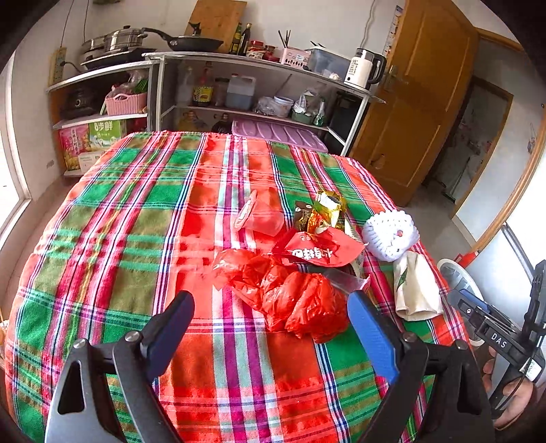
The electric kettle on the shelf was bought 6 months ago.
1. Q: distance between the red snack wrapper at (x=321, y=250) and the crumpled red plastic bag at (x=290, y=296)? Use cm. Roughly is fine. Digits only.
8
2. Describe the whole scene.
A table with a striped plaid cloth holds a pile of crumpled wrappers and other litter, with black gripper fingers at the bottom of the view. Behind it are shelves with cookware, bottles and containers, and a doorway is on the right. Part of a person's hand and a second black device can be seen at the right edge.
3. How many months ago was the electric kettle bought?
The electric kettle was bought 6 months ago.
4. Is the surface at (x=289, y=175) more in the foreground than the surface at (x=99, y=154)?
Yep
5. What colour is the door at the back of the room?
The door is brown.
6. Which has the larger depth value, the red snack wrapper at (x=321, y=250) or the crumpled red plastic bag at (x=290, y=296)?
red snack wrapper
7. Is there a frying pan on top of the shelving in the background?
Yes, a dark frying pan sits on top of the shelving.
